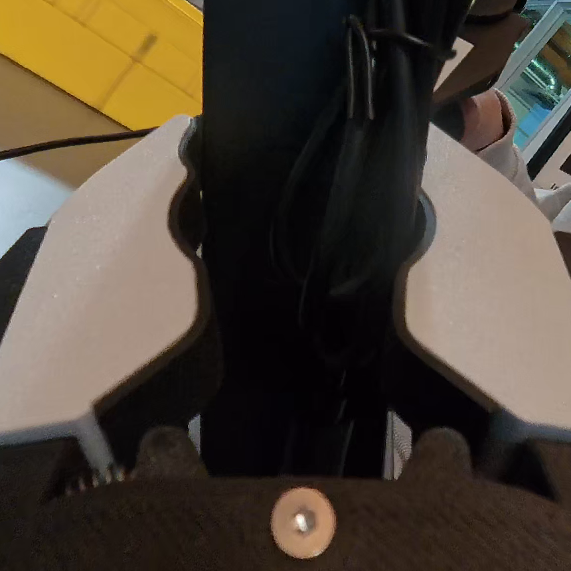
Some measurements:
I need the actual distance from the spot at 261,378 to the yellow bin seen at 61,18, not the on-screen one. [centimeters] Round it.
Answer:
~33 cm
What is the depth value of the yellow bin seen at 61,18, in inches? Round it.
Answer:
~14 in
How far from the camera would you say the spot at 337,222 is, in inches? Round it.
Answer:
~4 in
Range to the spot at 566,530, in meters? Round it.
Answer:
~0.05 m
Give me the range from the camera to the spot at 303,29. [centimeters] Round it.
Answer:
~9 cm
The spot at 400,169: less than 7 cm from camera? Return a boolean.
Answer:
false
